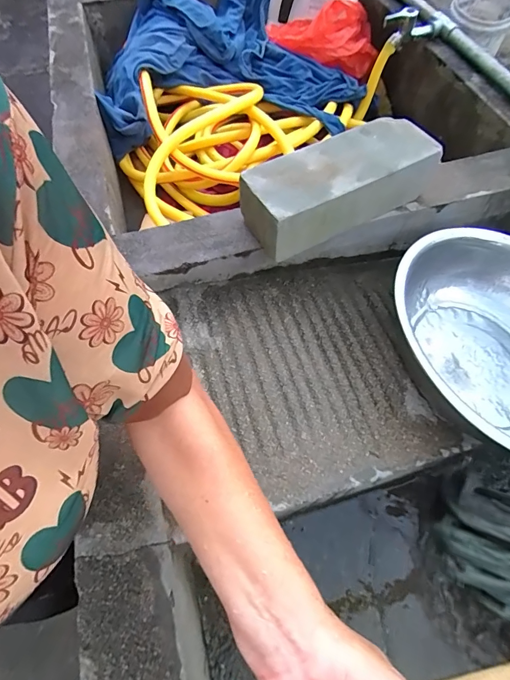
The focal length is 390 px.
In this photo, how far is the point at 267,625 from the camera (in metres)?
0.25

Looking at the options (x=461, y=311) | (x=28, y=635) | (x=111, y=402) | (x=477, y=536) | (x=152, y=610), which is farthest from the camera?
(x=28, y=635)

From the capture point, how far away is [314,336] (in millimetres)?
528

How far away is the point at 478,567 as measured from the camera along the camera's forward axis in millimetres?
455

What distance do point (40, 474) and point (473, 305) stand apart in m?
0.59

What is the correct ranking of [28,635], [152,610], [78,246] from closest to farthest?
[78,246]
[152,610]
[28,635]

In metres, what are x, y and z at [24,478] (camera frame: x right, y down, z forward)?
(-0.121, 0.072, 0.210)

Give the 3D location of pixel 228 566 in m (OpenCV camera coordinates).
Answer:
(-0.017, 0.148, 0.270)

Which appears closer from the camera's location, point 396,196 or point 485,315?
point 396,196

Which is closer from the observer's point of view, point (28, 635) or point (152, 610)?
point (152, 610)

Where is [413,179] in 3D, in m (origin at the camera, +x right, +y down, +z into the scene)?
(0.210, -0.214, 0.503)

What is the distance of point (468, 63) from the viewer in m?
0.74

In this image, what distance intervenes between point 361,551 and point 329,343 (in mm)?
263

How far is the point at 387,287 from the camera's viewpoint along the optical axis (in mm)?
584

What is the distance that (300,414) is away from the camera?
0.47 m

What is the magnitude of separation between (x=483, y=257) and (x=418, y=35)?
0.53m

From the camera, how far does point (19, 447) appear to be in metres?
0.20

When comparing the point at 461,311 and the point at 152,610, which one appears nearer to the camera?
the point at 152,610

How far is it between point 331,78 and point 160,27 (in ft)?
1.32

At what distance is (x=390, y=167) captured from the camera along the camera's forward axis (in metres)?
0.47

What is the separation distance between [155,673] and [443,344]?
486mm

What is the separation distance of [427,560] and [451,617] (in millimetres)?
58

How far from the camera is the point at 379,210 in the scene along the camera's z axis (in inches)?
20.57
